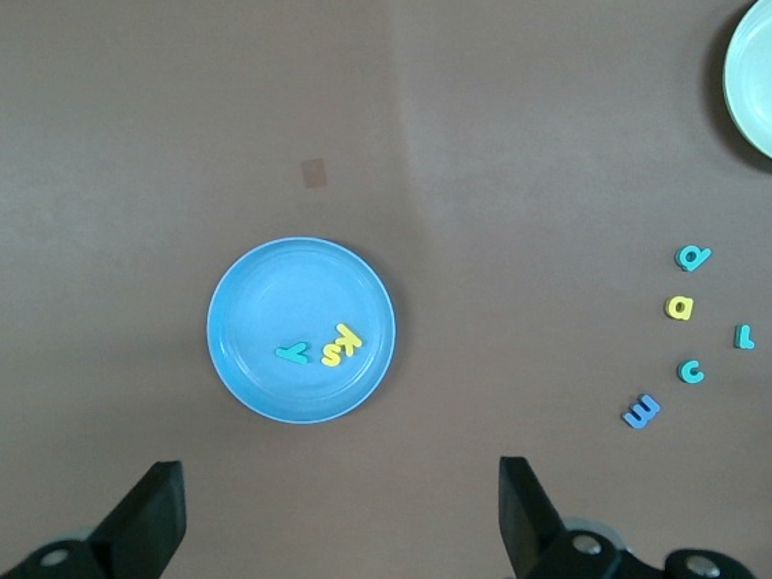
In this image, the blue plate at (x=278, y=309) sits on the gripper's left.
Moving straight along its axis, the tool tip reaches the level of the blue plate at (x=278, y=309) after 16.1 inches.
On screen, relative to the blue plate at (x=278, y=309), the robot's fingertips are lower.
